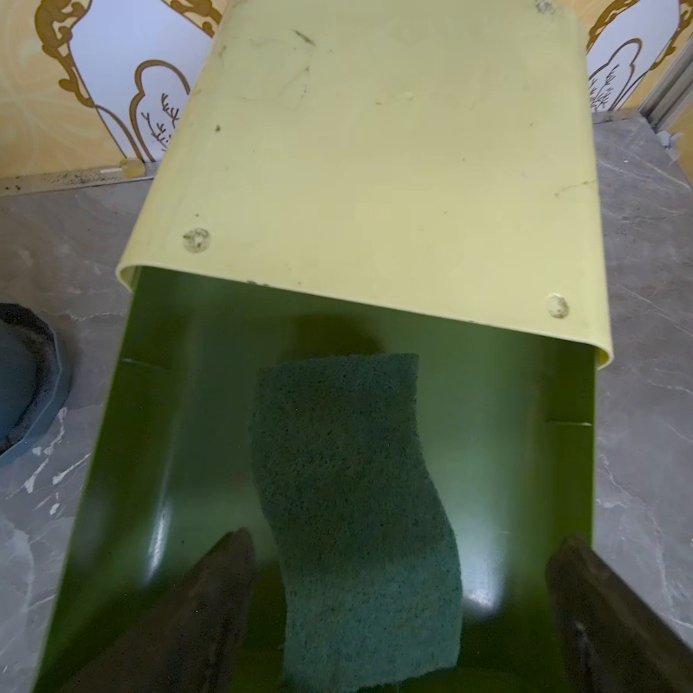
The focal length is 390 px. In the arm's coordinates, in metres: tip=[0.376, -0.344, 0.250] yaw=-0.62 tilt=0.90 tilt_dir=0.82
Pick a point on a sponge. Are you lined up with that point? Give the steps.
Sponge: at (351, 503)
Where the gripper would land if it went straight down: (372, 544)
Offset right in the picture ≈ -0.008 m
Offset up in the picture ≈ 0.014 m
Picture right, in the arm's axes = (cos(yaw), sin(yaw)) = (cos(-0.62), sin(-0.62)) = (0.814, -0.581)
Picture up, in the arm's axes = (-sin(yaw), cos(yaw)) = (0.581, 0.814)
Move = offset right * picture right + offset up * picture up = -0.008 * (0.814, -0.581) + 0.014 * (0.581, 0.814) = (0.002, 0.016) m
New position = tip + move = (0.376, -0.344) + (0.002, 0.016) = (0.378, -0.328) m
Length of the move = sqrt(0.002^2 + 0.016^2) = 0.016 m
Lined up (within 0.02 m)? 0.016 < 0.02, so yes
